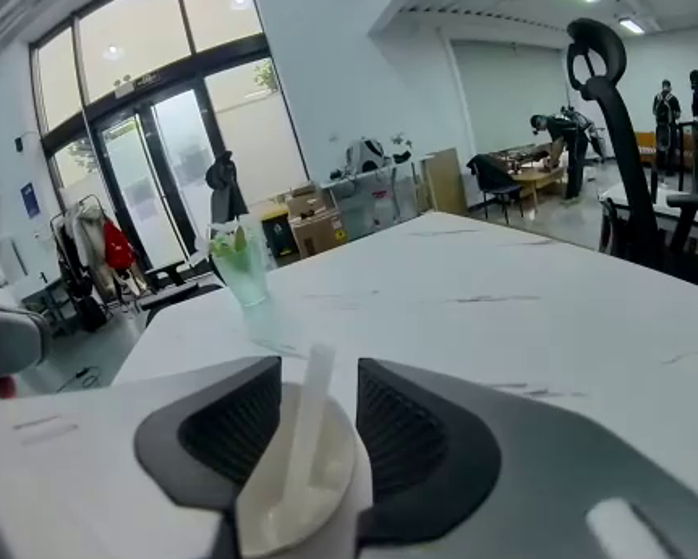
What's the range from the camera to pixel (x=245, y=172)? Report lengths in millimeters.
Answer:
2588mm
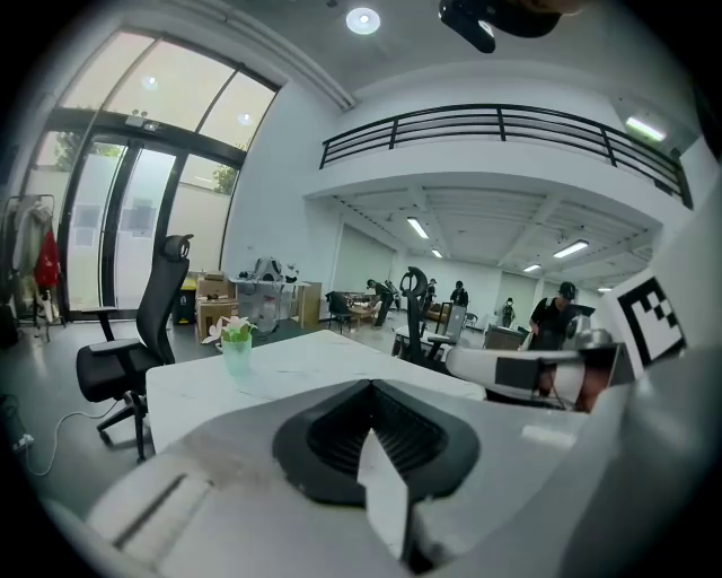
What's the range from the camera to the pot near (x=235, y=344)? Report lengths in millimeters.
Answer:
321mm
